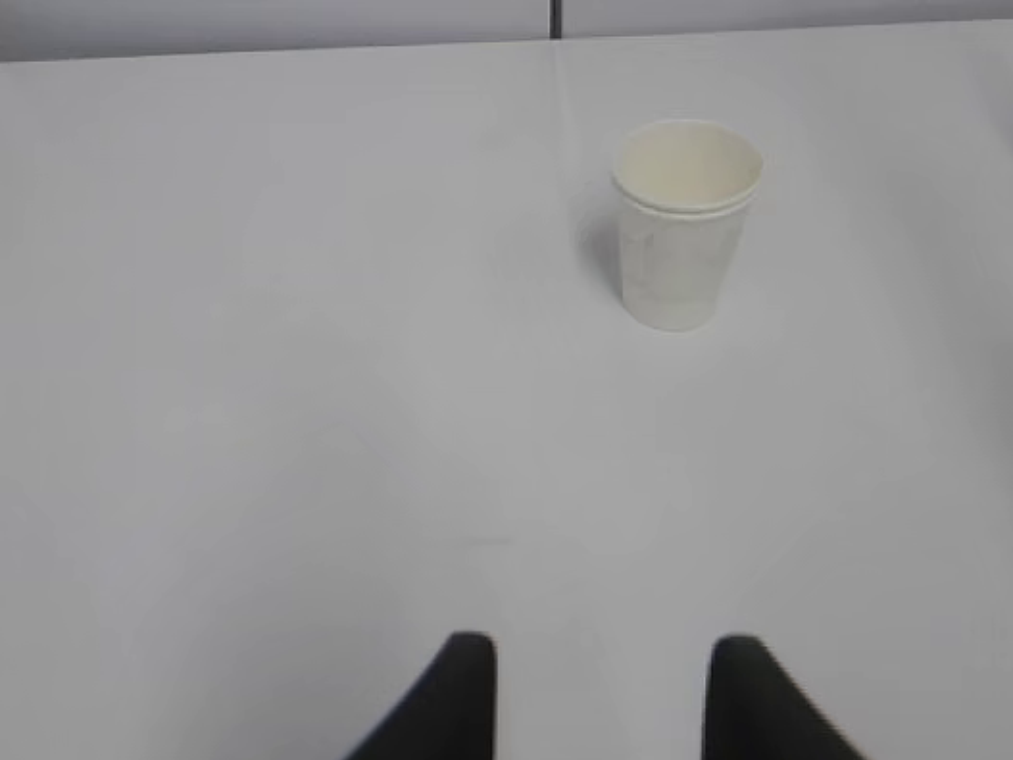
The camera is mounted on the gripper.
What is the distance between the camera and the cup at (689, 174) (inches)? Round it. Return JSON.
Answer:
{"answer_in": 18}
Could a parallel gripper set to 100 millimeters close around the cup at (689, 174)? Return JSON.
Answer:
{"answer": true}
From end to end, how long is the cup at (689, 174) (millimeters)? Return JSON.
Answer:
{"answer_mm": 100}
